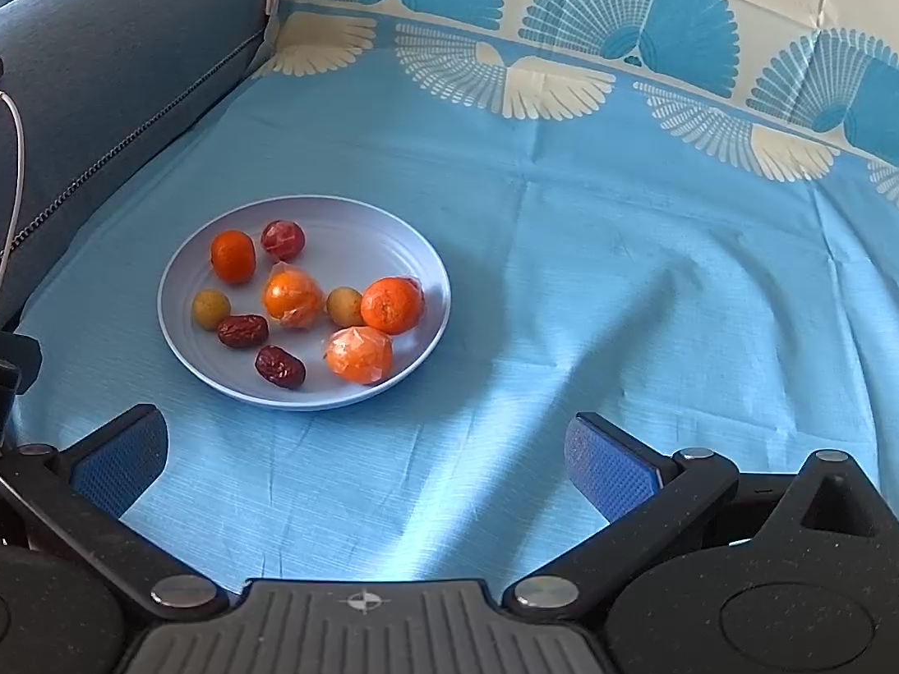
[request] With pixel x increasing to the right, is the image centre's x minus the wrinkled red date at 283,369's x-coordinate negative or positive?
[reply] positive
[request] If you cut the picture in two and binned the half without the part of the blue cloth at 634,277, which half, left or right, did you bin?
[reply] left
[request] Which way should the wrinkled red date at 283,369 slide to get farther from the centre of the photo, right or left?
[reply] left
